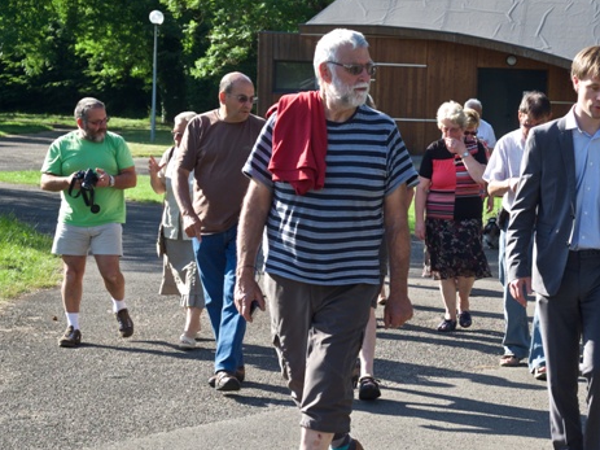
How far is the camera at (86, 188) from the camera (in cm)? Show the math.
Edge pixels: (91, 168), (92, 212)
Physical size ≈ 28.3 cm
Apparent size = sqrt((92 - 91)^2 + (212 - 168)^2) = 44 px
Focal length ≈ 1700 px
Distance from the camera = focal length * physical size / apparent size = 1700 * 28.3 / 44 = 1093.4 cm
